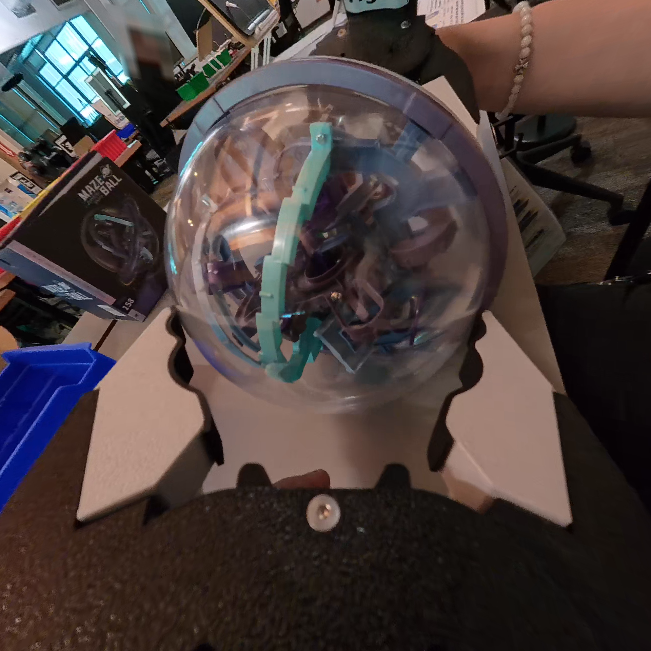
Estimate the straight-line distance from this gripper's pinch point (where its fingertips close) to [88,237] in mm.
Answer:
391

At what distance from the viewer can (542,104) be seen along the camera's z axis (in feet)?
0.706

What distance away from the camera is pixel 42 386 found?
32.7 cm

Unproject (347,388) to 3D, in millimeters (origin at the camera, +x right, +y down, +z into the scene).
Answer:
(9, 26, 113)

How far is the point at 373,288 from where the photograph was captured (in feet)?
0.327

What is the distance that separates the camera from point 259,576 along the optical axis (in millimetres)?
43

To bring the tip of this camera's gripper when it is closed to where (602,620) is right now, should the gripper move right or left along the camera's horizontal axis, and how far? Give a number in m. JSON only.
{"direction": "right", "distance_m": 0.042}

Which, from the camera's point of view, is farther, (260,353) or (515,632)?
(260,353)

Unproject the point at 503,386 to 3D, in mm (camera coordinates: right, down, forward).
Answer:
(54, 18, 82)

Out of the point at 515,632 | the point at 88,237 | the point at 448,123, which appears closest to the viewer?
the point at 515,632

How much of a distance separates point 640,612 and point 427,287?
8.5cm

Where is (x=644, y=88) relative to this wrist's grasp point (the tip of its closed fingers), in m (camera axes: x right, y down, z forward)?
(0.221, -0.150, 0.037)

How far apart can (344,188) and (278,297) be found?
4.4 centimetres

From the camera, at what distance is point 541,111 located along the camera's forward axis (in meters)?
0.224

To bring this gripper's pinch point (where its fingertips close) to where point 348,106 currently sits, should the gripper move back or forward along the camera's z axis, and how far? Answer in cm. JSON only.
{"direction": "back", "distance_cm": 6.2}

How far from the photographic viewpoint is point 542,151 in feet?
3.343

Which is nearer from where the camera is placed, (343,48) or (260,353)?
(260,353)

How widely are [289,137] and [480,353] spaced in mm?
99

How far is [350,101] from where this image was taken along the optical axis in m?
0.091

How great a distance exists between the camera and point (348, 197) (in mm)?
94

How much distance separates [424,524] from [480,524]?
0.033 feet

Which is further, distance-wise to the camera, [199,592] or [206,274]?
[206,274]

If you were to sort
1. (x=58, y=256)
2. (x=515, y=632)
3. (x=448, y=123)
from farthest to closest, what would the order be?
1. (x=58, y=256)
2. (x=448, y=123)
3. (x=515, y=632)

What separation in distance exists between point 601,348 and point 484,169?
0.205 m

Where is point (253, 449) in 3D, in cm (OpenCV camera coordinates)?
(-5.7, 9.8, 21.5)

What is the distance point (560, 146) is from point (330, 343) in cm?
146.0

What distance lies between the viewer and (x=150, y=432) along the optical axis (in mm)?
68
